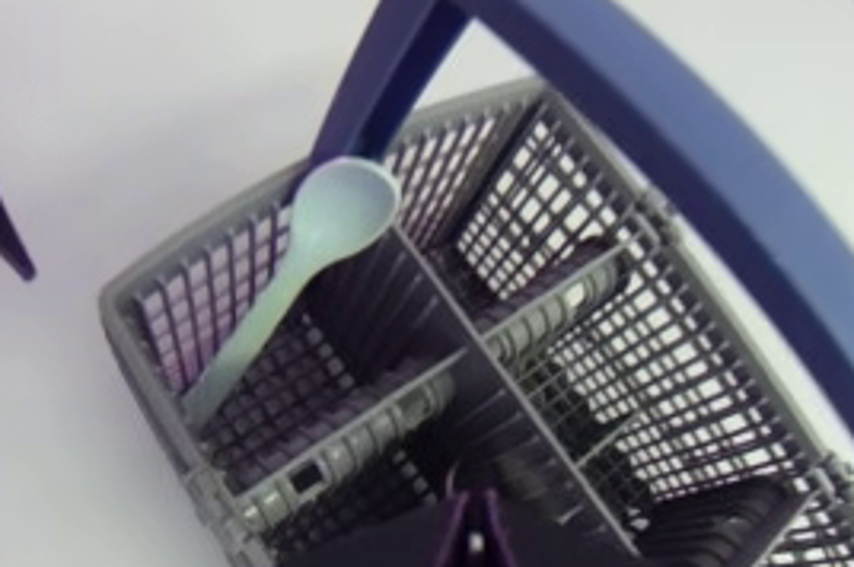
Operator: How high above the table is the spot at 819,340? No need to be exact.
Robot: Measured up from the table, the spot at 819,340 is at 215 millimeters.
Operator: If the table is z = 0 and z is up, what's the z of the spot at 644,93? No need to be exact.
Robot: Relative to the table, the height of the spot at 644,93 is 214 millimeters.
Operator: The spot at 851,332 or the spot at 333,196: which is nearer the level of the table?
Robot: Of the spot at 851,332 and the spot at 333,196, the spot at 333,196 is lower.
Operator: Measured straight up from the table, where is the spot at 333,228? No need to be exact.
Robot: Measured up from the table, the spot at 333,228 is at 115 millimeters.
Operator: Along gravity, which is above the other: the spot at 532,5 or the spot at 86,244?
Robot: The one that's higher is the spot at 532,5.
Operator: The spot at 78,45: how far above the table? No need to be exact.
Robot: Measured up from the table, the spot at 78,45 is at 0 millimeters.
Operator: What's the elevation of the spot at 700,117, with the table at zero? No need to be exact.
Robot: Measured up from the table, the spot at 700,117 is at 215 millimeters.
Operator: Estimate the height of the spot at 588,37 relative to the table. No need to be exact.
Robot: Relative to the table, the height of the spot at 588,37 is 212 millimeters.
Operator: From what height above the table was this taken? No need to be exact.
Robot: The camera is 279 millimeters above the table.
